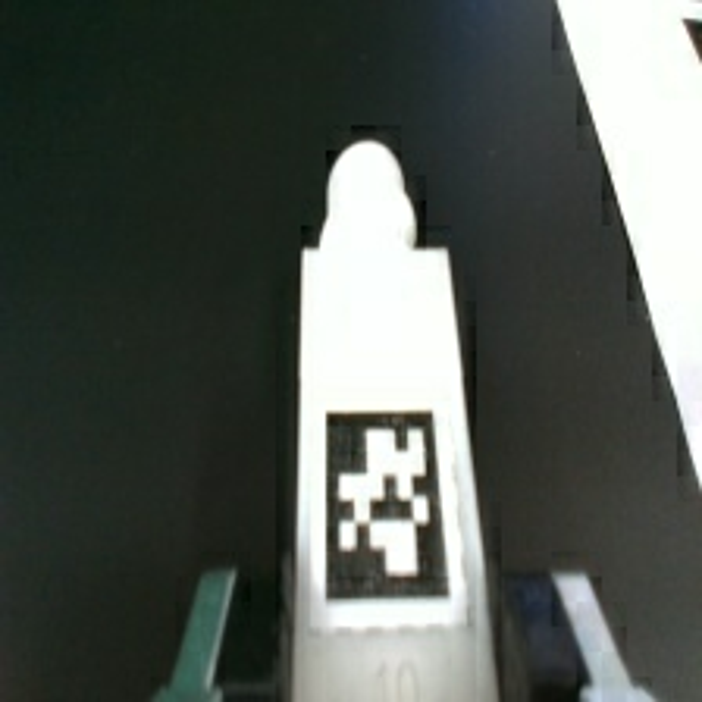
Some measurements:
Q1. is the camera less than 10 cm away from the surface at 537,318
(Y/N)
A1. N

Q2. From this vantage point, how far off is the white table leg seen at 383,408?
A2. About 9.1 cm

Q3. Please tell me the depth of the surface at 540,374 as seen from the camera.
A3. About 13.5 cm

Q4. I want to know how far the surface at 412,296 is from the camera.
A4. About 8.7 cm

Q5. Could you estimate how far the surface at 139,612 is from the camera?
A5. About 10.5 cm

